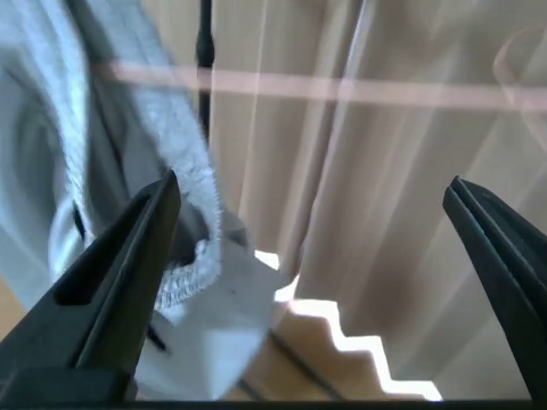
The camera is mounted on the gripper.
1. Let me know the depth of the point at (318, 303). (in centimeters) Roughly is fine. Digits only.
119
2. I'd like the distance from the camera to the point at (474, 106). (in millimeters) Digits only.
591
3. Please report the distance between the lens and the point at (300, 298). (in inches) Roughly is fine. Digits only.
48
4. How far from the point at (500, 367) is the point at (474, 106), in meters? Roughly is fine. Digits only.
0.57
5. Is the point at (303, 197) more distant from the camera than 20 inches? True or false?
True
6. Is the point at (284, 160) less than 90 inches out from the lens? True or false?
True
